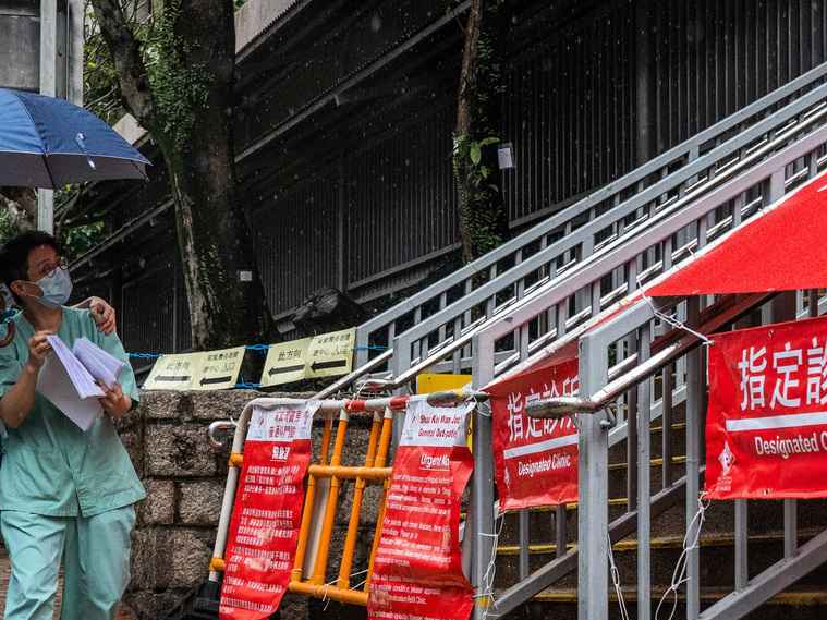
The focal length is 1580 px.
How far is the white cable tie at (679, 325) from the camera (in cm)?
528.5
